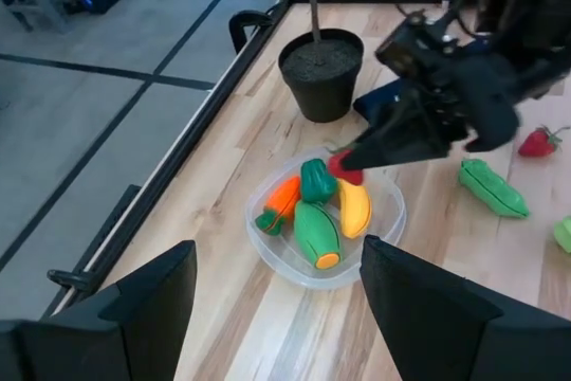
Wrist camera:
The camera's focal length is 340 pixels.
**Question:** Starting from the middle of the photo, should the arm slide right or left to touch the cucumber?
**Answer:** Right

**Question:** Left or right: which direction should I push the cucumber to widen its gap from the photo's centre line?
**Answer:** Right

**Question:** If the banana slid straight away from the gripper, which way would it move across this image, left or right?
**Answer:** Right

